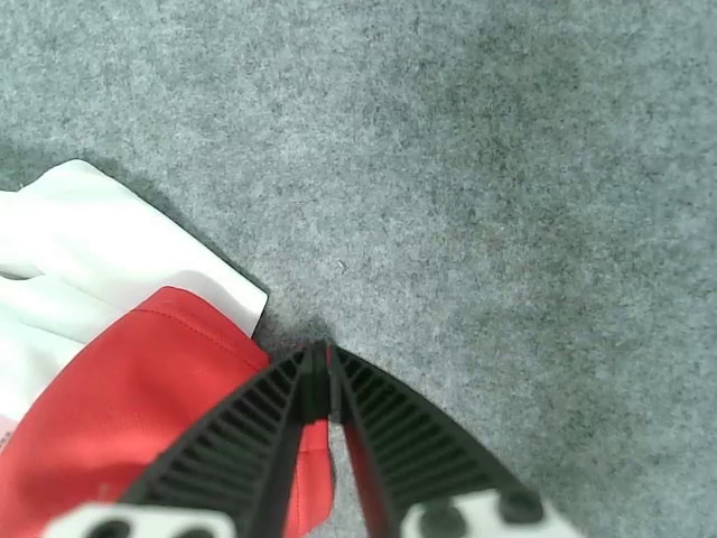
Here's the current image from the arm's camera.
From where the camera is, is the red shirt @ <123, 426> the more distant one compared to the white shirt @ <100, 258>? Reply YES or NO.

NO

Which of the point at <57, 482> or the point at <336, 80> is the shorter distance from the camera? Tell me briefly.

The point at <57, 482> is nearer the lens.

Need the closer of the point at <84, 370> and the point at <579, 120> to the camera. Tell me briefly.

It looks like the point at <84, 370> is nearer.

depth from camera for the point at <224, 239>
Measure in inches. Tell me briefly.

Estimated at 9.8 inches.

Checking: how far is the point at <309, 439> from my camera right now? Measure in inches. Tell me briefly.

Maybe 9.9 inches.

